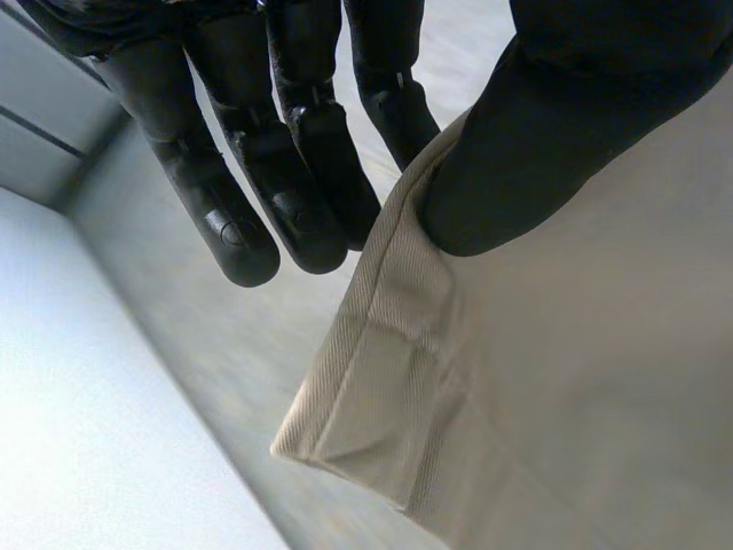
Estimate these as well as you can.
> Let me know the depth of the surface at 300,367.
Maybe 0.764 metres.
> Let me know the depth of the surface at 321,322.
Maybe 0.769 metres.
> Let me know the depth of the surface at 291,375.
Maybe 0.768 metres.
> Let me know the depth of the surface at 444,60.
Maybe 0.825 metres.
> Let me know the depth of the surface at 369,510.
Maybe 0.637 metres.
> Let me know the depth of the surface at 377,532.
Maybe 0.622 metres.
